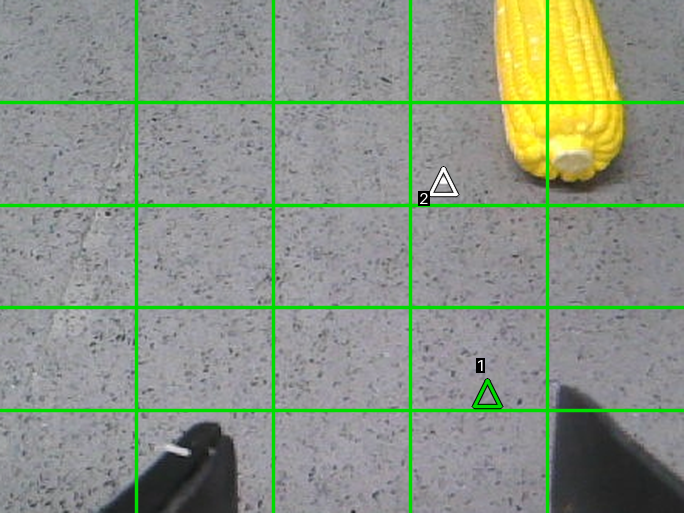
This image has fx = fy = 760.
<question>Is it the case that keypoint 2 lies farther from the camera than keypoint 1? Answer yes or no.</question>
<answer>yes</answer>
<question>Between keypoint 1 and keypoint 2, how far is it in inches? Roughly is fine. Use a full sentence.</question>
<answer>Taking depth into account, keypoint 2 and keypoint 1 are 4 inches apart.</answer>
